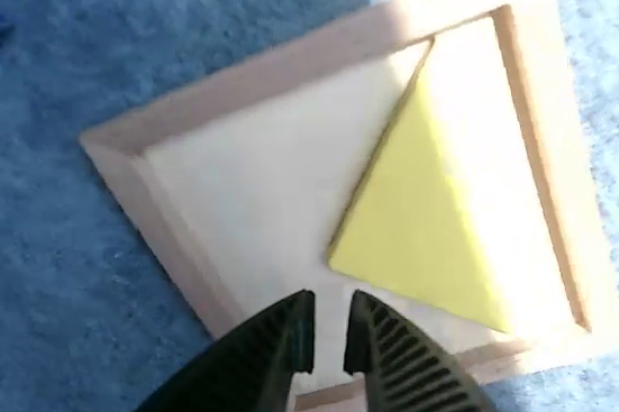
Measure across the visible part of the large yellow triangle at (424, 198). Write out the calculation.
Physical size ~ 5.4 cm
Opposite edges: (341, 222), (530, 169)
Size in pixels = sqrt((530 - 341)**2 + (222 - 169)**2) = 196 px
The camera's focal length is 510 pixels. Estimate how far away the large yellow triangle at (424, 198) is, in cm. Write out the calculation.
Distance = focal length * physical size / size in pixels = 510 * 5.4 / 196 = 14.1 cm
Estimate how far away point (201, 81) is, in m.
0.127
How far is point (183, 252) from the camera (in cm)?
15.3
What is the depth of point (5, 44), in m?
0.132
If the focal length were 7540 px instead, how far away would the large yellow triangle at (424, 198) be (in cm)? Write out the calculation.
Distance = focal length * physical size / size in pixels = 7540 * 5.4 / 196 = 207.7 cm
